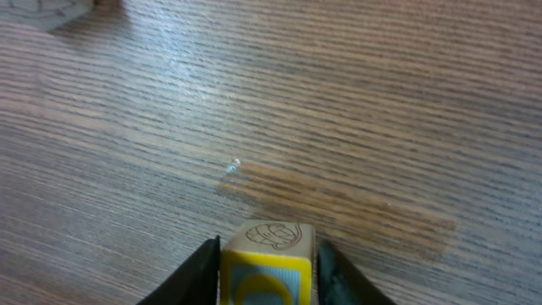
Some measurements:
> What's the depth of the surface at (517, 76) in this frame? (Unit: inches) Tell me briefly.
Roughly 3.6 inches.
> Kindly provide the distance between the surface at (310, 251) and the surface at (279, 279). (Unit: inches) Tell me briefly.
Somewhere around 0.5 inches.
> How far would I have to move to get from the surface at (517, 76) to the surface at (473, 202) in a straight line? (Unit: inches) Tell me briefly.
~1.8 inches
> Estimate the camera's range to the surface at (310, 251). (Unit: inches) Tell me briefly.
Somewhere near 3.3 inches.
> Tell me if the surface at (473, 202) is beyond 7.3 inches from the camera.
no
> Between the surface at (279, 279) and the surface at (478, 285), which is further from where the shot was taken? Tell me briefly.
The surface at (478, 285), I'd say.
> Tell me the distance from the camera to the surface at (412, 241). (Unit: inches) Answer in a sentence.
The surface at (412, 241) sits about 4.1 inches away.
